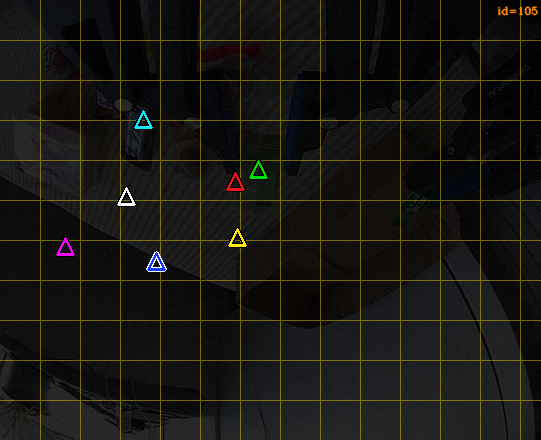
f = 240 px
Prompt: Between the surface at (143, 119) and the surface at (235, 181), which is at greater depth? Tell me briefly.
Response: The surface at (235, 181), it's more distant.

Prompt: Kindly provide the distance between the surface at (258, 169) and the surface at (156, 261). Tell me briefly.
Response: ~634 mm

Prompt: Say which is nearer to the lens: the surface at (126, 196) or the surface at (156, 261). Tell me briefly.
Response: The closer one is the surface at (126, 196).

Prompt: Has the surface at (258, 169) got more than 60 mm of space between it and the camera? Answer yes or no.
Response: yes

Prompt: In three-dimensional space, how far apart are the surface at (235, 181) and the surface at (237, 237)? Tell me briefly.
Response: 79 mm

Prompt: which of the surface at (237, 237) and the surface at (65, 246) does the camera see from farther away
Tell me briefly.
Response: The surface at (65, 246) is further.

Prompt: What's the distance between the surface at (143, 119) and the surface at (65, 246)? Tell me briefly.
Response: Roughly 547 mm.

